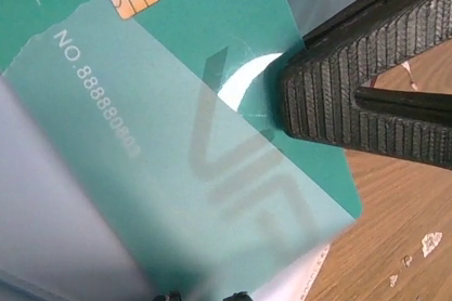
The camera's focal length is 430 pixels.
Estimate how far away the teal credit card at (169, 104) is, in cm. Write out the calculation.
Physical size ≈ 5.4 cm
Endpoints: (71, 171), (292, 21)
Size in pixels = √((292 − 71)² + (171 − 21)²) = 267 px
Depth = focal length × physical size / size in pixels = 430 × 5.4 / 267 = 8.7 cm
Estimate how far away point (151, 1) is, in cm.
7.9
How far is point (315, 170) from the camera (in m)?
0.101
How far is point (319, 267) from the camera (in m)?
0.135
